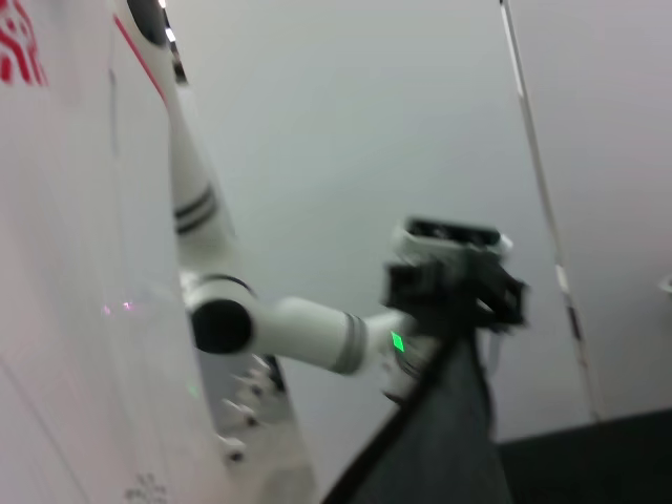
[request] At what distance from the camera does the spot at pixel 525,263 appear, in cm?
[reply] 77.3 cm.
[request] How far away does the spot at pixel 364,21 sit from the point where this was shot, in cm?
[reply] 75.0 cm.
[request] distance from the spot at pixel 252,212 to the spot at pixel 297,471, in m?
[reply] 1.141 m.
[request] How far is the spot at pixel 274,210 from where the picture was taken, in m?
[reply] 0.814 m.
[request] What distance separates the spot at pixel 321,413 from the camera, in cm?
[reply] 86.8 cm.
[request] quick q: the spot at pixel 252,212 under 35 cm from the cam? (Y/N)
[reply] N.
